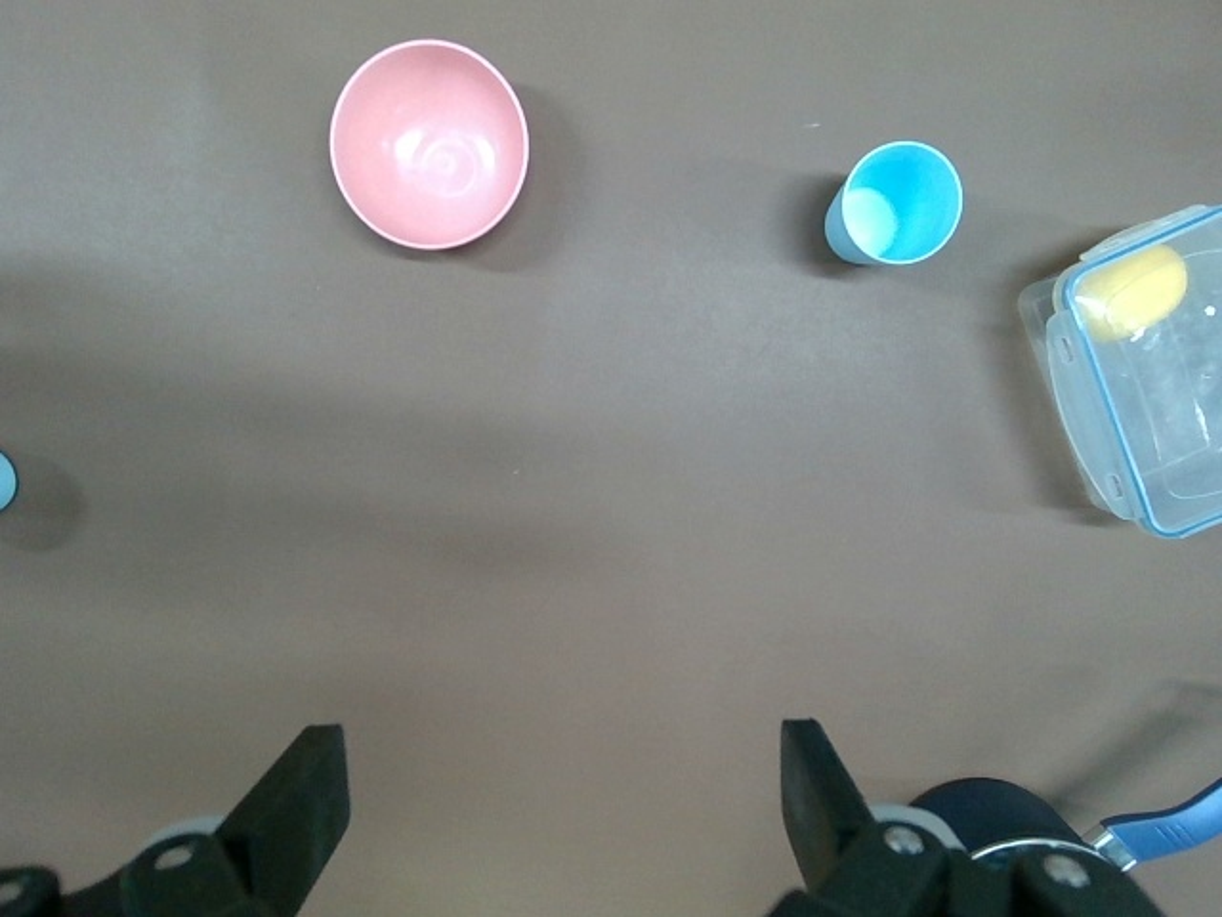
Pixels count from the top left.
[request] What are the camera-frame x, y, z coordinates of the blue cup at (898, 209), in mm? The axes are x right, y down, z forward.
[reply] (208, -185, 540)
